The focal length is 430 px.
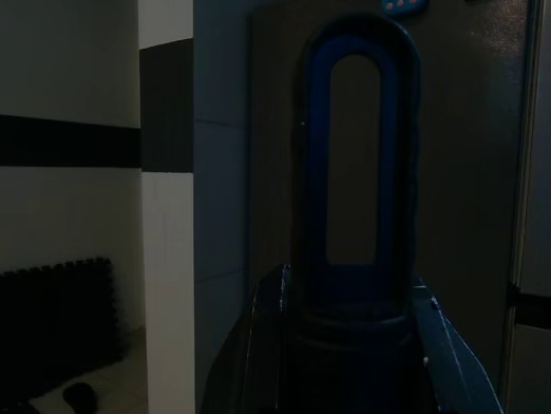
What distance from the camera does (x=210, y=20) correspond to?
737mm

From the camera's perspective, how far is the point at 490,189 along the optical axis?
1.745ft

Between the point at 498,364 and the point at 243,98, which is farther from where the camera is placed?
the point at 243,98

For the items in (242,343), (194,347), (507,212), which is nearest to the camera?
(242,343)

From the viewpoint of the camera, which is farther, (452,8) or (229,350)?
(452,8)

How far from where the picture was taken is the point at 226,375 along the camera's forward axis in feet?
0.228

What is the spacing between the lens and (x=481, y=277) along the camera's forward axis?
0.547 meters

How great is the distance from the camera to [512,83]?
50.6cm

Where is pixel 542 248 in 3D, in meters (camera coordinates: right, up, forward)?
(0.326, -0.051, 0.504)

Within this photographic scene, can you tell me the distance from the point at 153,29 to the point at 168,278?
0.445m

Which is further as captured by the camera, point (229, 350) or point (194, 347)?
point (194, 347)

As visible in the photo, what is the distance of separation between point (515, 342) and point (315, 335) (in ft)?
1.889

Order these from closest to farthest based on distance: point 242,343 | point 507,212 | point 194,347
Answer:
point 242,343, point 507,212, point 194,347

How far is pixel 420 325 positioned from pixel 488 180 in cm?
52.2

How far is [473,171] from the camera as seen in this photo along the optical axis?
542 millimetres

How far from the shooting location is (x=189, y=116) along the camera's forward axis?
2.410ft

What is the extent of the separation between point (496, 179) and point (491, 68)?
5.44 inches

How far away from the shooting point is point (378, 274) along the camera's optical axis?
0.075 metres

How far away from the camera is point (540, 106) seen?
490mm

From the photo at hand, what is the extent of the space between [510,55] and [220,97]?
18.21 inches

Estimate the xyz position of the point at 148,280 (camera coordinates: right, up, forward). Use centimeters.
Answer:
(-24.2, -14.1, 83.1)

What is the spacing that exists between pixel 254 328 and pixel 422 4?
1.949 ft

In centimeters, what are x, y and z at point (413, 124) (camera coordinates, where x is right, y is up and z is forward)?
(2.2, 1.3, 6.8)
